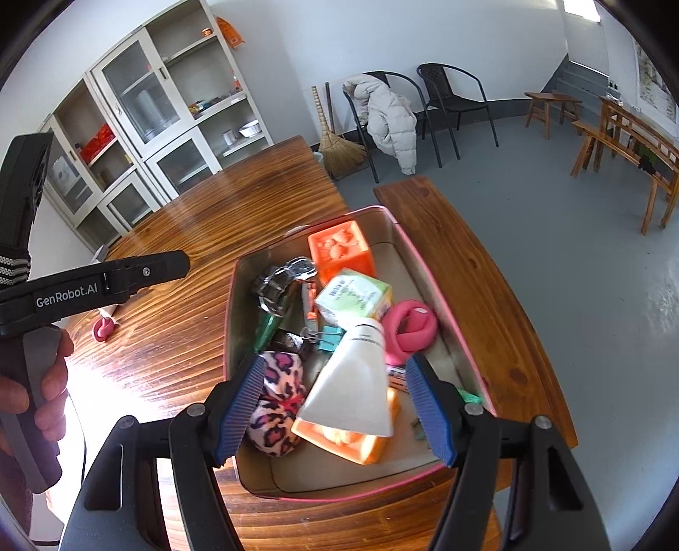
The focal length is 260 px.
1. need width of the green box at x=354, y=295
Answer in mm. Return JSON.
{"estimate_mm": 58}
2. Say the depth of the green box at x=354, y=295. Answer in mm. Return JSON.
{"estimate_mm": 218}
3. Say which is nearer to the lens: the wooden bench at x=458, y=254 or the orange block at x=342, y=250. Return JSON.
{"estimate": "orange block"}
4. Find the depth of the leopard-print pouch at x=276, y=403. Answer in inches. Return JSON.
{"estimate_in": 7.4}
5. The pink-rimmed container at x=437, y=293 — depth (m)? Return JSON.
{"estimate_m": 0.185}
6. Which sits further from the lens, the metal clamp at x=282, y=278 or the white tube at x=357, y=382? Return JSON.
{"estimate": "metal clamp"}
